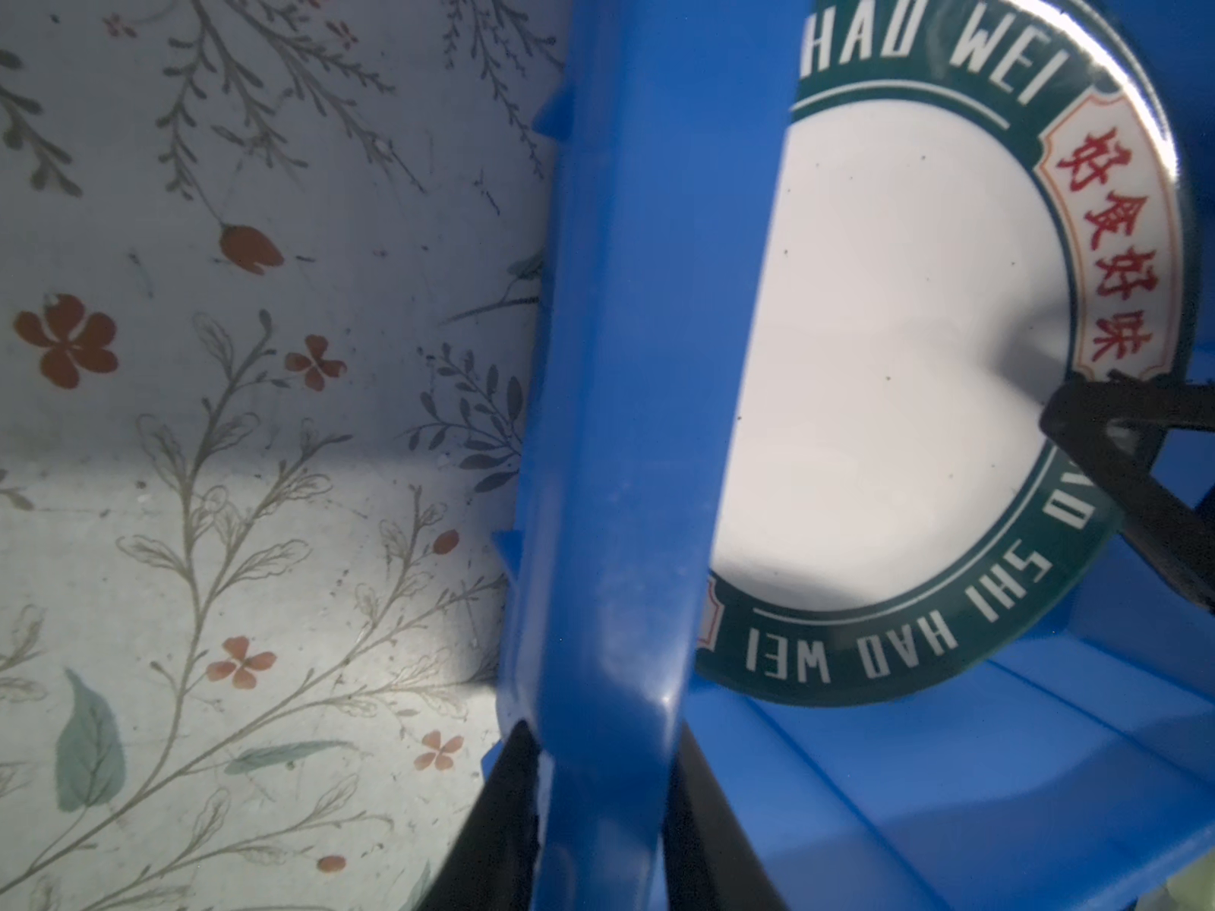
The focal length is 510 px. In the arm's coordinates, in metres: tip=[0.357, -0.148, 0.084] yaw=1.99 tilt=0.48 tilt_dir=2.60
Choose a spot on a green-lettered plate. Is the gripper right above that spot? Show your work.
Green-lettered plate: at (894, 316)
Going straight down, the gripper lands at: (593, 751)
Offset right in the image ≈ 0.114 m
Offset up in the image ≈ 0.076 m
Image right, in the arm's axes = (cos(yaw), sin(yaw)) = (cos(1.99), sin(1.99)) = (-0.407, 0.913)
Image up, in the arm's axes = (-sin(yaw), cos(yaw)) = (-0.913, -0.407)
Move = offset right × image right + offset up × image up = 0.114 × (-0.407, 0.913) + 0.076 × (-0.913, -0.407) = (-0.116, 0.073) m
Goal = tip + move = (0.357, -0.148) + (-0.116, 0.073) = (0.241, -0.075) m
Length of the move = √((-0.116)² + 0.073²) = 0.137 m
Lined up (within 0.02 m)? 0.137 ≥ 0.02, so no
